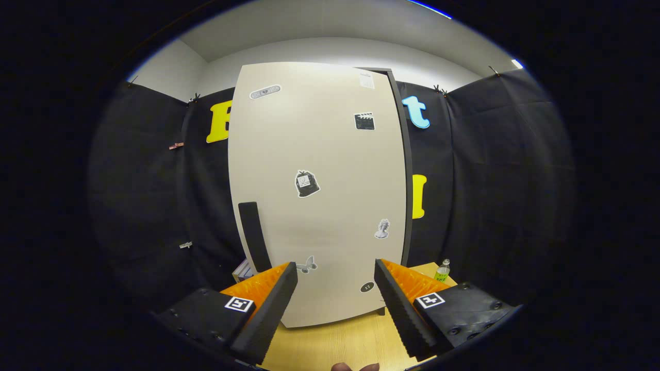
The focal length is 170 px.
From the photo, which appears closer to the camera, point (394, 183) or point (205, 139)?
point (394, 183)

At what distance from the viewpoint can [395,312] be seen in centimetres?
7.8

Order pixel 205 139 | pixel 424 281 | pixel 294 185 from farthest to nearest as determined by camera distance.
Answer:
pixel 205 139
pixel 294 185
pixel 424 281

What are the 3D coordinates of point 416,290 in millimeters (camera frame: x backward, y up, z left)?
(-82, -74, -54)

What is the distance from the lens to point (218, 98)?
0.639 meters

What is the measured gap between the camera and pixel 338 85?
10.52 inches

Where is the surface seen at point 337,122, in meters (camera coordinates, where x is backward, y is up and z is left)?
(-0.275, 0.140, -0.007)

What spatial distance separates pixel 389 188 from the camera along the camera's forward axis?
0.315 meters

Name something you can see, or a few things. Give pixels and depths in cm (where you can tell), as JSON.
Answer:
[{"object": "black vertical handle", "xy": [253, 236]}, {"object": "wooden table", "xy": [334, 345]}, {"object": "tall beige shoe cabinet", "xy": [317, 180], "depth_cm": 27.6}, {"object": "small green-labelled bottle", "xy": [442, 271], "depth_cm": 46.2}]

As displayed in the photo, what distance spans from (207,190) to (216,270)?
0.549 metres

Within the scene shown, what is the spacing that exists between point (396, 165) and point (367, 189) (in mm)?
83

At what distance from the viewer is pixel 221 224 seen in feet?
2.367

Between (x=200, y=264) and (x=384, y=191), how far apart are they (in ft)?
3.602

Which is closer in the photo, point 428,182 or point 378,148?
point 378,148

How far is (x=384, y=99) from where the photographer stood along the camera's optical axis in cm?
29.5

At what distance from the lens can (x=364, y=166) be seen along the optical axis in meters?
0.297

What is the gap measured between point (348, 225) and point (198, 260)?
1.012 m

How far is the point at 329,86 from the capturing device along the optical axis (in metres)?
0.263
